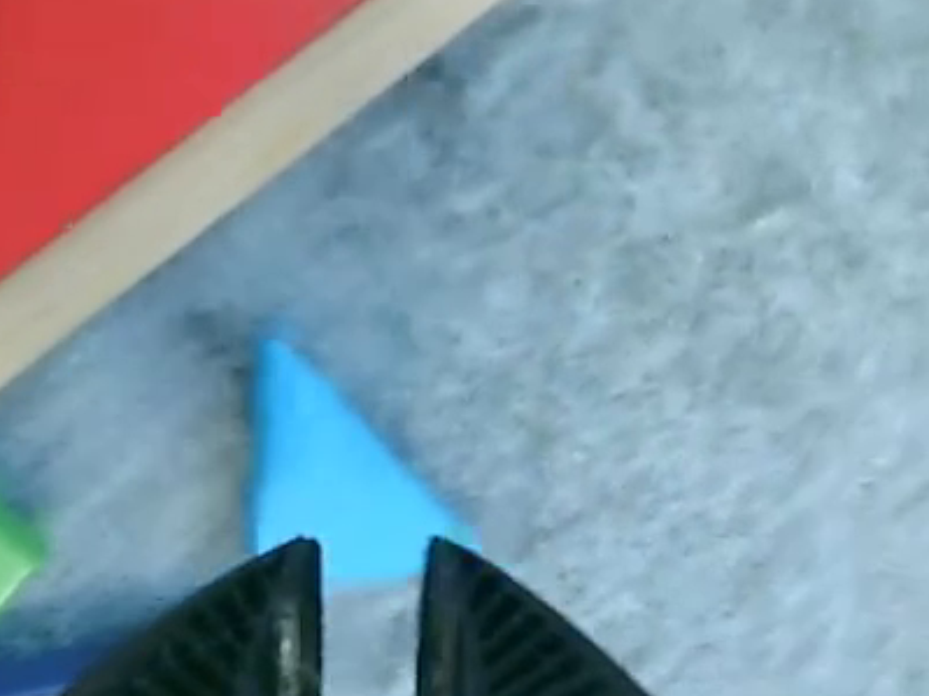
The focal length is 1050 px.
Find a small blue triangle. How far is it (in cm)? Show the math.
Pixel: (331, 483)
Edge pixels: (255, 550), (377, 436)
Span in pixels = sqrt((377 - 255)^2 + (550 - 436)^2) = 167 px
True span ≈ 2.2 cm
Depth = focal length * true span / span in pixels = 1050 * 2.2 / 167 = 13.8 cm
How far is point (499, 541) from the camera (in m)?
0.154
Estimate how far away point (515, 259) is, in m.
0.143
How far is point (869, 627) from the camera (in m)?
0.179
